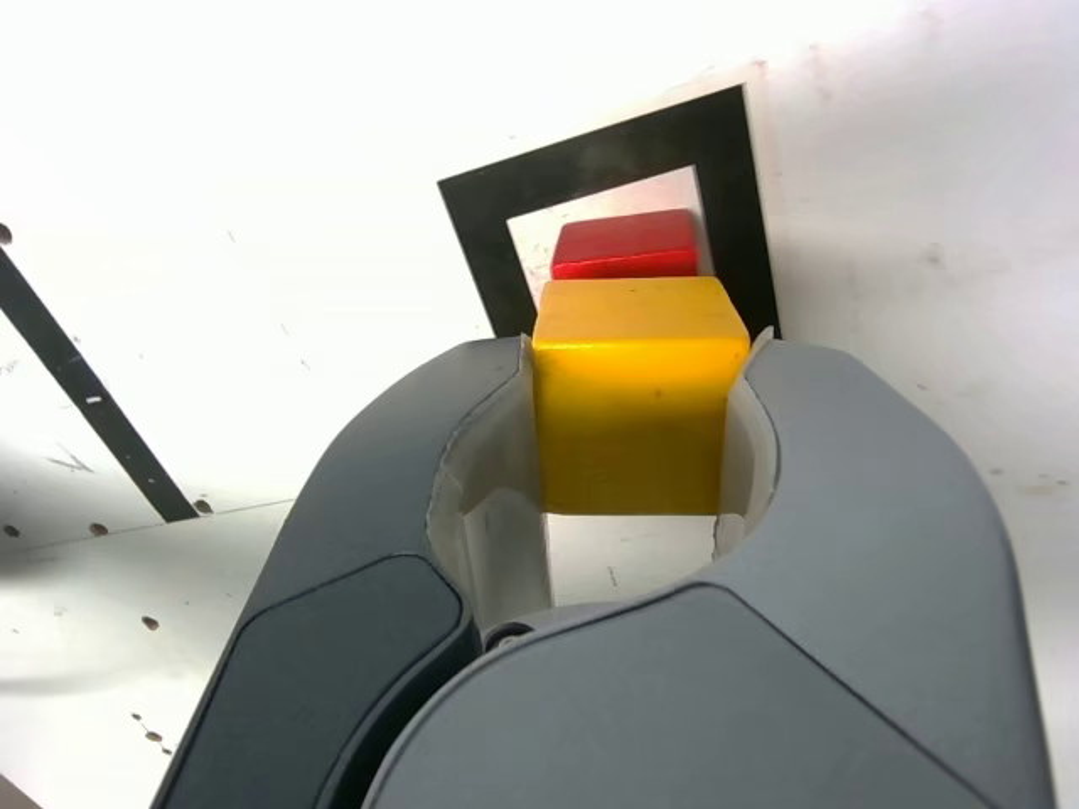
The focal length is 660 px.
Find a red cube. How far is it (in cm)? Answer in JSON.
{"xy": [643, 245], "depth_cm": 17.8}
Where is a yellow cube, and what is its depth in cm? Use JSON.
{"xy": [638, 358], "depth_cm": 11.2}
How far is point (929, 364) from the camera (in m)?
0.23
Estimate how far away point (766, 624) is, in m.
0.06
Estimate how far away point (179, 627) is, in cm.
35.8
